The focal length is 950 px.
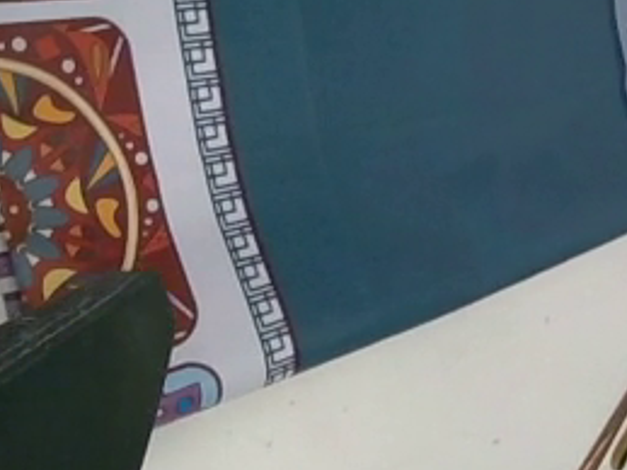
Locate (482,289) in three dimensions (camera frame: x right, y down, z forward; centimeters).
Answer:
(7.2, 2.3, 40.1)

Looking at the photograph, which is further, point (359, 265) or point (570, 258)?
point (570, 258)

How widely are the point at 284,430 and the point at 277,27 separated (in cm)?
15.1

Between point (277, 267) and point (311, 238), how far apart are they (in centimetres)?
1.9

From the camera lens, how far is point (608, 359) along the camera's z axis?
0.485 m

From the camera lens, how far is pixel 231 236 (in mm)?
339

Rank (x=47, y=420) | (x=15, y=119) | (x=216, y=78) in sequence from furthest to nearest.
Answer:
(x=216, y=78), (x=15, y=119), (x=47, y=420)

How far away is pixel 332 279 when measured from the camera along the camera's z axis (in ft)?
1.177

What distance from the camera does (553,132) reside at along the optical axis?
434mm

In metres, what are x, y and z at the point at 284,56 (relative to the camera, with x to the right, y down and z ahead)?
(-0.010, -0.065, 0.351)

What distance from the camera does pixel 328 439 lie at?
1.257ft

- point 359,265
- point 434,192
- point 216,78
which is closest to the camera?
point 216,78

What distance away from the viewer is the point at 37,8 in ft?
0.976

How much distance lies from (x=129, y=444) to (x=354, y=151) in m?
0.240

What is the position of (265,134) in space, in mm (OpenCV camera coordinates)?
(-17, -36, 348)

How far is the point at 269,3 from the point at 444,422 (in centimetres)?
19.6

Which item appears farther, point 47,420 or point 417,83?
point 417,83

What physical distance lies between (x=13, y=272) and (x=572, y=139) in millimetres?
259

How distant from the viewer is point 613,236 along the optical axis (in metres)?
0.450

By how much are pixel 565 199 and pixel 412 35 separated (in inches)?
4.46

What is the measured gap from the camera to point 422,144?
1.276 feet

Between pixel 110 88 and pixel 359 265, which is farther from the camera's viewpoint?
pixel 359 265

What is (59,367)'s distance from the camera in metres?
0.121
